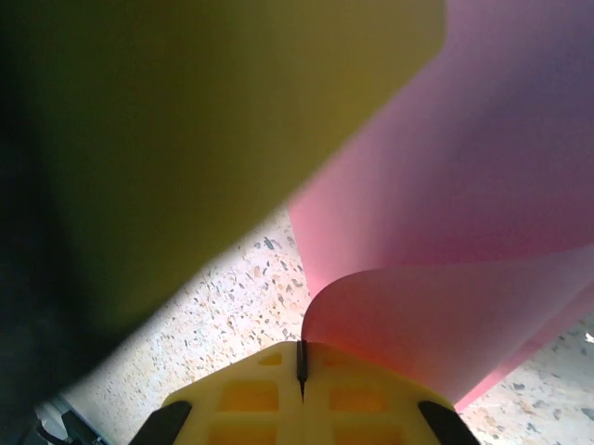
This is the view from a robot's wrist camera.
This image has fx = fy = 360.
Operator: Is point column 353, row 243 more than 0.15 m from where the picture was taken? Yes or no?
Robot: No.
Operator: Camera distance of point column 122, row 396, in m? Use a full sentence.
Robot: In camera coordinates, point column 122, row 396 has a depth of 0.288 m.
Operator: which is deeper point column 339, row 187 or point column 573, row 166
Use a full sentence.
Robot: Out of point column 339, row 187 and point column 573, row 166, the one further from the camera is point column 339, row 187.
Operator: How far apart are point column 342, row 395 and point column 353, row 243 in real space, point to point, in m? Use a full sentence.
Robot: The Euclidean distance from point column 342, row 395 to point column 353, row 243 measures 0.046 m.
Operator: If you stretched a string from point column 526, row 344 straight to point column 339, row 187, how long would it be, in m? Use a full sentence.
Robot: From point column 526, row 344 to point column 339, row 187 it is 0.060 m.
Operator: Quick check: how far is point column 122, row 396 from point column 573, row 166, in m? Use a full sentence.
Robot: Point column 573, row 166 lies at a distance from point column 122, row 396 of about 0.327 m.
Operator: Has point column 526, row 344 got more than 0.05 m of space between it and the camera? Yes or no?
Robot: Yes.
Operator: What's the distance to point column 542, row 360 from the camera position, in m? Use a full sentence.
Robot: By my estimate, point column 542, row 360 is 0.084 m from the camera.
